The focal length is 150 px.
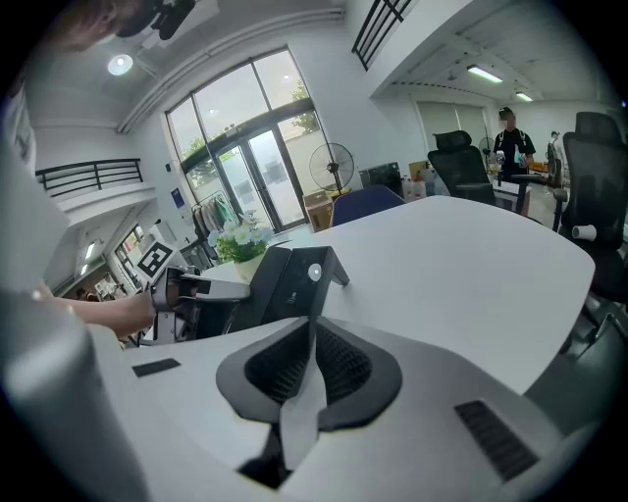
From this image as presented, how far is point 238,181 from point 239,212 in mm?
734

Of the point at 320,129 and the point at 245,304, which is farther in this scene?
the point at 320,129

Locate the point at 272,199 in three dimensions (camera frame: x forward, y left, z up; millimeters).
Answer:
(3349, 990, 1116)

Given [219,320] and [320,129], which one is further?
[320,129]

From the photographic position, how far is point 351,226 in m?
0.52

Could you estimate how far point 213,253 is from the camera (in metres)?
3.36

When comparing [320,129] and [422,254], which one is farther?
[320,129]

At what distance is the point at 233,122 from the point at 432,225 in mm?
4209

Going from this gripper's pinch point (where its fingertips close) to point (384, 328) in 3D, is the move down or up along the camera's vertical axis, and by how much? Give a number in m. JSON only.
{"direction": "down", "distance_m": 0.054}

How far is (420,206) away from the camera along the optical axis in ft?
1.54

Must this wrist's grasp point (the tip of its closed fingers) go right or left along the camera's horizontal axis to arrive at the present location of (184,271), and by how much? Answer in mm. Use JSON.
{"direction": "left", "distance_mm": 189}

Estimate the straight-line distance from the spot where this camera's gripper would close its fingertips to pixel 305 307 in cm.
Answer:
6.2

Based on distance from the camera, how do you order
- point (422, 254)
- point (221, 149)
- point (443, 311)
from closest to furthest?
point (443, 311) < point (422, 254) < point (221, 149)

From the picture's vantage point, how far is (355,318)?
7.89 inches

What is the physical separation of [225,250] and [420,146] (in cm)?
434.5

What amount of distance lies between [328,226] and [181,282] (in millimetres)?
2701

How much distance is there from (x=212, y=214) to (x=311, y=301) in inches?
139.65

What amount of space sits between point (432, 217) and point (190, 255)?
426.5 centimetres

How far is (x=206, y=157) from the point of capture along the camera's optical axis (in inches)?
110.01

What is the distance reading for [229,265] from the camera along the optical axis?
616mm

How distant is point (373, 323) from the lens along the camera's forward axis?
7.19 inches

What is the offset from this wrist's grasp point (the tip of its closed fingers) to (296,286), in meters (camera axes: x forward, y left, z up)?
(0.080, 0.015, 0.001)

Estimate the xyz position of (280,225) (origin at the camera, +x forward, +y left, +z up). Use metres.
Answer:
(3.590, 0.841, 0.512)

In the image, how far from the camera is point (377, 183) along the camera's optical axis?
7.730ft

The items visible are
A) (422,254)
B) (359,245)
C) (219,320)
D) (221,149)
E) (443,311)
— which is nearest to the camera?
(443,311)

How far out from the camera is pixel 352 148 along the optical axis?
279.1 centimetres

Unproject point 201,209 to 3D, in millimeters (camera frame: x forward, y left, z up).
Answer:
(2807, 2516, 836)
